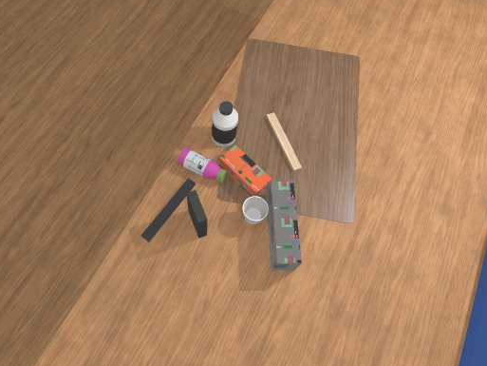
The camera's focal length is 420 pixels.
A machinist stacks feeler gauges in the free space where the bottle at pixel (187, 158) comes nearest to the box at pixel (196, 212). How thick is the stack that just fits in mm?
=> 71 mm
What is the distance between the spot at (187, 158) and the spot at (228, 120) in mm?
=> 131 mm
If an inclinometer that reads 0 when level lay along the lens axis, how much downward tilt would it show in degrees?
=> 67°
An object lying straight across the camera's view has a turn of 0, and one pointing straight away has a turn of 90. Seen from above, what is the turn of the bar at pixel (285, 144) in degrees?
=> 68°
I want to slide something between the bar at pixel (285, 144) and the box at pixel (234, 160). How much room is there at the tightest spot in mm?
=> 70 mm
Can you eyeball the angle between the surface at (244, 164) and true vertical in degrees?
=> 90°
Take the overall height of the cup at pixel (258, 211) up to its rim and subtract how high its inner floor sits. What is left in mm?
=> 50 mm
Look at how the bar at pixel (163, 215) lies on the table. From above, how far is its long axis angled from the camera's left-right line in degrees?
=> 56°
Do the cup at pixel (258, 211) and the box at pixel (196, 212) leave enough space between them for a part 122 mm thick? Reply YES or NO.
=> NO
